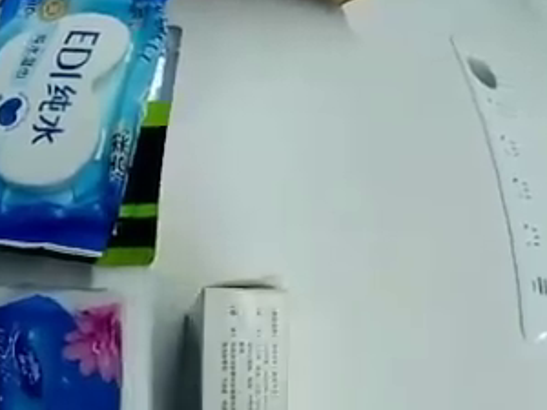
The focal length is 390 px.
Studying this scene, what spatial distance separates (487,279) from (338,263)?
12.2cm

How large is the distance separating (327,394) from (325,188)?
0.113m

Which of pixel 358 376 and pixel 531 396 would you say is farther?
pixel 531 396

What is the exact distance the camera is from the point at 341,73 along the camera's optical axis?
0.264 meters

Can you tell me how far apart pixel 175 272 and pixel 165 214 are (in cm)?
3.0

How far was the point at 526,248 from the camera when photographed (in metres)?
0.265

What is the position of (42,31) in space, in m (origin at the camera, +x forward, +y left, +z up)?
(0.170, 0.121, 0.102)

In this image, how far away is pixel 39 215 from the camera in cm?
13.2

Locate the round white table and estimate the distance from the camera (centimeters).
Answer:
[367,133], 24.8 centimeters

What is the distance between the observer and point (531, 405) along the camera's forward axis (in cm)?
21.6

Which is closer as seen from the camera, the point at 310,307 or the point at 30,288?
the point at 30,288

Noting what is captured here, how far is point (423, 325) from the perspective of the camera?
0.208 m

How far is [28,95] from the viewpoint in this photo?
0.500 feet

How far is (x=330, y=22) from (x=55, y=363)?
294mm

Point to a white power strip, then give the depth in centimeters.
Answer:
[513, 206], 27.7 centimeters

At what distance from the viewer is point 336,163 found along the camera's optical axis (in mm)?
230

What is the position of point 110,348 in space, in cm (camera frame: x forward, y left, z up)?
(12.2, 5.8, -5.0)

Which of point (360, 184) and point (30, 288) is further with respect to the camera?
point (360, 184)

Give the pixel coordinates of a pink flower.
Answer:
(95, 343)

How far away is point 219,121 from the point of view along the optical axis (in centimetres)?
21.6
